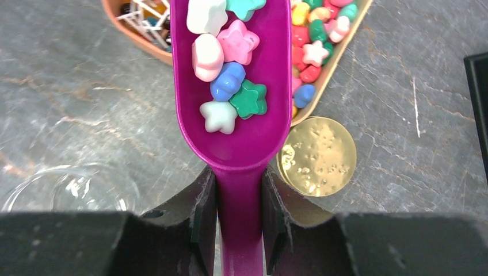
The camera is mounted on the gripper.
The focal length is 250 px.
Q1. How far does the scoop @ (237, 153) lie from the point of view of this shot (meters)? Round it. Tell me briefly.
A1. The scoop @ (237, 153) has a depth from the camera of 0.13 m.

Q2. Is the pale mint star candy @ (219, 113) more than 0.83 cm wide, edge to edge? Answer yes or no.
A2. Yes.

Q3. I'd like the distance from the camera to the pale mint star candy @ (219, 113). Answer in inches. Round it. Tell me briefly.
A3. The pale mint star candy @ (219, 113) is at a depth of 6 in.

